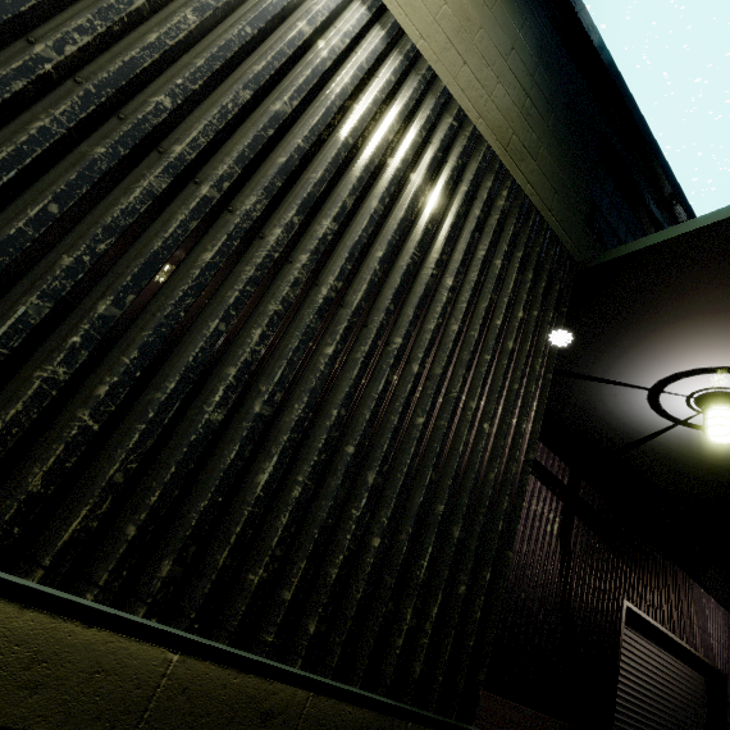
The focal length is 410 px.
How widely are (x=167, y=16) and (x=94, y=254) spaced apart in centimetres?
114

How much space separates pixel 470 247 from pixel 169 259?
1909 mm

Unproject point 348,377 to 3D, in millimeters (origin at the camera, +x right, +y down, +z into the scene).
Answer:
(-80, 63, 1998)

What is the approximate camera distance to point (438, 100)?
284 cm

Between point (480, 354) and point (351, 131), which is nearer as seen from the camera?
point (351, 131)

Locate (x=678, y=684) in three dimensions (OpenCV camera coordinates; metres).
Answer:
(6.43, 6.58, 8.28)

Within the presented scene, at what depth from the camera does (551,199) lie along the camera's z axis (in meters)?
3.57

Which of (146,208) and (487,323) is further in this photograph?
(487,323)

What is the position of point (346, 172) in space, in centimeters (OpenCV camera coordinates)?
(-10, -103, 223)

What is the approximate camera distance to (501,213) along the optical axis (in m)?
3.07

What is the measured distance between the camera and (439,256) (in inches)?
101

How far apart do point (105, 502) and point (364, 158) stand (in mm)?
2073

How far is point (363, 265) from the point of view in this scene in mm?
2180

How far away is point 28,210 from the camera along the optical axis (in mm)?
1359

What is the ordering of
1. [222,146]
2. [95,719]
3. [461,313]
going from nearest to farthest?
[95,719]
[222,146]
[461,313]

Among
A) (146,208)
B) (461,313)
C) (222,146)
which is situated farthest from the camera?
(461,313)

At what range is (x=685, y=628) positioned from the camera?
827 centimetres

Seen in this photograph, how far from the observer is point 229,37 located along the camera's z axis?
1946mm

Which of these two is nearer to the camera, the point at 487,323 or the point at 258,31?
the point at 258,31

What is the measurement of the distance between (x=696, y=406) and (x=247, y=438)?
4854 mm

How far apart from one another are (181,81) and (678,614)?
1140 cm

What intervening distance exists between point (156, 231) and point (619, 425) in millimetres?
5571

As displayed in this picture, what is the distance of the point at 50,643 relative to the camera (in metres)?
1.18
